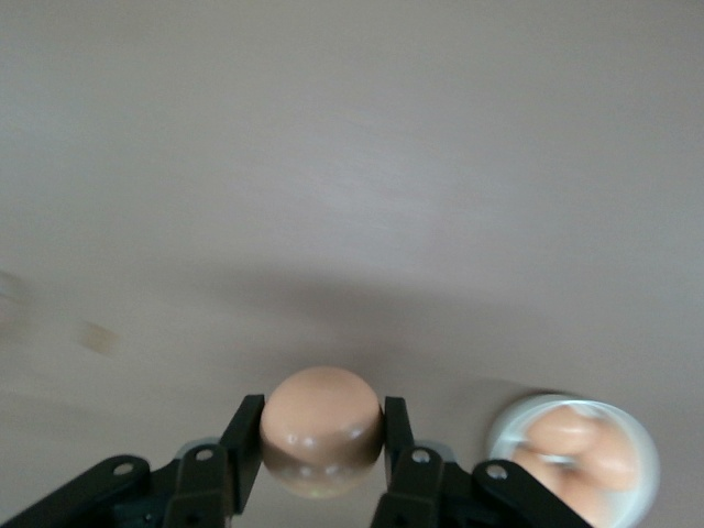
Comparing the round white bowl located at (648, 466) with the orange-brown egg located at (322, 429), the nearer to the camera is the orange-brown egg.
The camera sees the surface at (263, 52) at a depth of 36 cm.
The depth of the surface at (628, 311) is 37 cm.
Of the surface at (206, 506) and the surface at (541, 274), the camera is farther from the surface at (541, 274).
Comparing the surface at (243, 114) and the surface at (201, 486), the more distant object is the surface at (243, 114).
